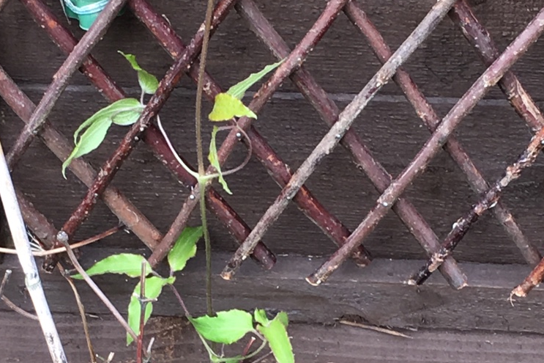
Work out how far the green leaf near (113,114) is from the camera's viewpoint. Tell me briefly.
The green leaf near (113,114) sits about 783 mm away.
